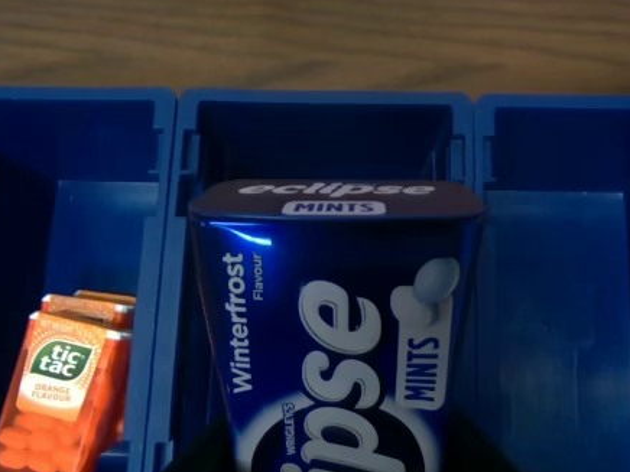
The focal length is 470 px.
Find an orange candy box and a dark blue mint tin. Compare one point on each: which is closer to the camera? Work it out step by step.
Orange candy box: at (57, 394), depth ~ 17.4 cm
Dark blue mint tin: at (333, 344), depth ~ 6.2 cm
Depths: 6.2 < 17.4
Answer: dark blue mint tin
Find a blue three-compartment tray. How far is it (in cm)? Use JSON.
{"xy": [179, 127], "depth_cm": 15.7}
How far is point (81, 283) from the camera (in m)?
0.223
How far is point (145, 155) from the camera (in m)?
0.200
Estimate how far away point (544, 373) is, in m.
0.215
